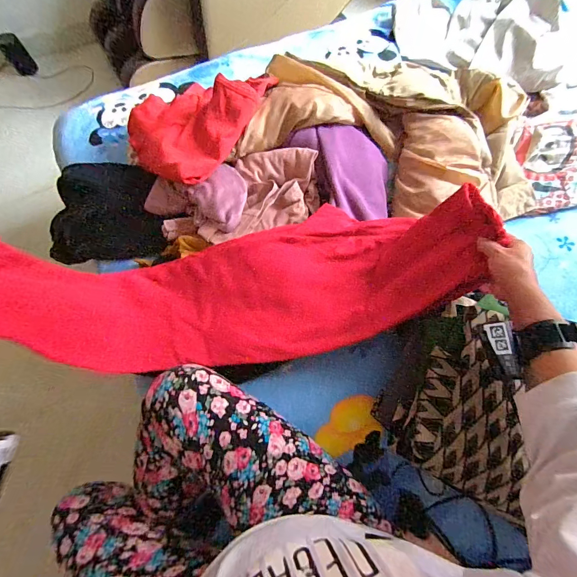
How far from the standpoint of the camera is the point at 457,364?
0.454 meters

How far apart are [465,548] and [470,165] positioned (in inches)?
26.83

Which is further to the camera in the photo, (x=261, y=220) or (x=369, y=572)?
(x=261, y=220)

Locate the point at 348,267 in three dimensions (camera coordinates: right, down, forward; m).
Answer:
(0.109, -0.038, 0.606)

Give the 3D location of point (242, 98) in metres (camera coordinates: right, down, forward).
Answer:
(-0.084, -0.360, 0.641)

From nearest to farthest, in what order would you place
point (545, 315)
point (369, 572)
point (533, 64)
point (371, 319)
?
point (369, 572), point (545, 315), point (371, 319), point (533, 64)

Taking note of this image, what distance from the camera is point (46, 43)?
5.116ft

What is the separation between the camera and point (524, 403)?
0.358m

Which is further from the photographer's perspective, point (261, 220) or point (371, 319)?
point (261, 220)

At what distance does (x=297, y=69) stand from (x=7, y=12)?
60.67 inches

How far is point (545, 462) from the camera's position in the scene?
32.6cm

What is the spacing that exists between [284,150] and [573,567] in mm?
671

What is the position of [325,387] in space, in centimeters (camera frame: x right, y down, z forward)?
(7.0, 17.9, 61.7)

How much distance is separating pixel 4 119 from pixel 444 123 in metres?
1.895

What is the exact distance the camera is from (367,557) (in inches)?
11.80

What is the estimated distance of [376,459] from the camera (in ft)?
1.895

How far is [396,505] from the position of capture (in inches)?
21.67

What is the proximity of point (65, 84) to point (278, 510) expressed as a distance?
2013 mm

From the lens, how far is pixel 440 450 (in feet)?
1.391

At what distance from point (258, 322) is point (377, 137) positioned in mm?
454

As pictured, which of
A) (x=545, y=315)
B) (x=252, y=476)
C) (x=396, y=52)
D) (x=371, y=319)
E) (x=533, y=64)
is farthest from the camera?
(x=396, y=52)

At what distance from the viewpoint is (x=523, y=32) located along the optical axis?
2.617 feet

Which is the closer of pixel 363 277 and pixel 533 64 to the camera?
pixel 363 277
